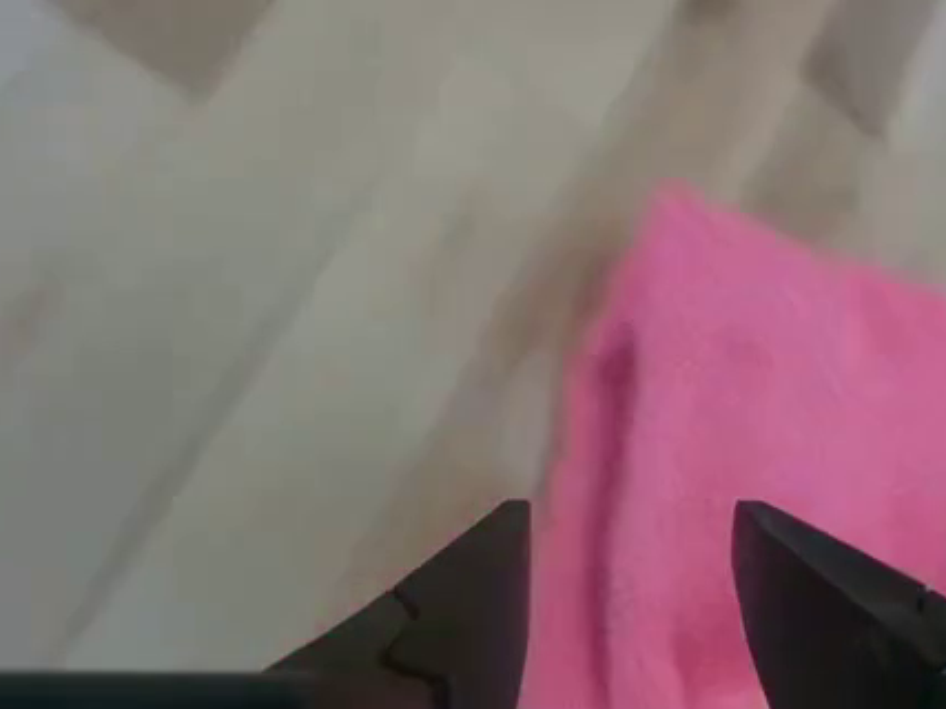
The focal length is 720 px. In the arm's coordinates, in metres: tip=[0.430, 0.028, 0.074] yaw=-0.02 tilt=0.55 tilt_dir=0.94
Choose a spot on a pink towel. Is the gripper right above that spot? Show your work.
Pink towel: at (796, 384)
Where the gripper would land: (500, 500)
Gap right in the picture ≈ 0.077 m
Gap up in the picture ≈ 0.032 m
Picture right, in the arm's axes = (cos(yaw), sin(yaw)) = (cos(-0.02), sin(-0.02)) = (1.000, -0.020)
Picture up, in the arm's axes = (-sin(yaw), cos(yaw)) = (0.020, 1.000)
Move = gap right × picture right + gap up × picture up = 0.077 × (1.000, -0.020) + 0.032 × (0.020, 1.000) = (0.078, 0.030) m
New position = tip + move = (0.430, 0.028) + (0.078, 0.030) = (0.508, 0.058) m
Length of the move = √(0.078² + 0.030²) = 0.084 m
Lined up (within 0.02 m)? 0.084 ≥ 0.02, so no
